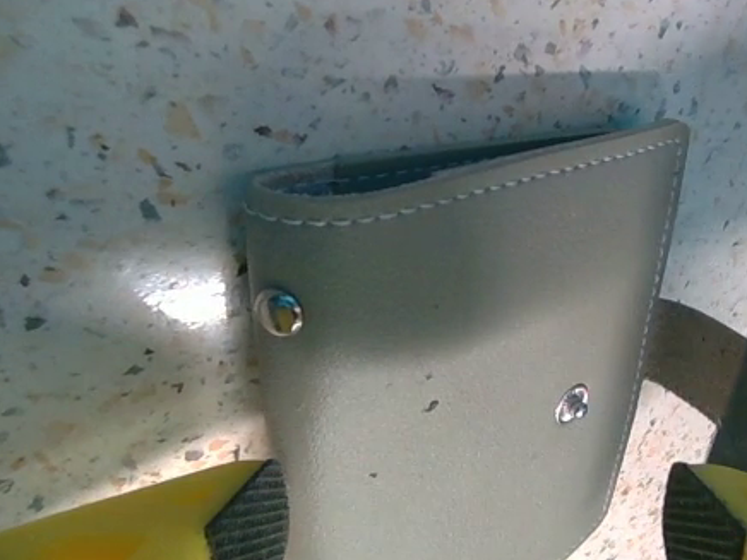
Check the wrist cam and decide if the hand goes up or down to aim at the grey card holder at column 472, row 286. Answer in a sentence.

To point straight at the grey card holder at column 472, row 286, the robot's hand shifts in its camera picture up.

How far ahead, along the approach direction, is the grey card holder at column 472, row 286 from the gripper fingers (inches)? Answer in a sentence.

Ignoring sideways offset, the grey card holder at column 472, row 286 is ahead of the fingertips along the gripper's axis by 0.7 inches.

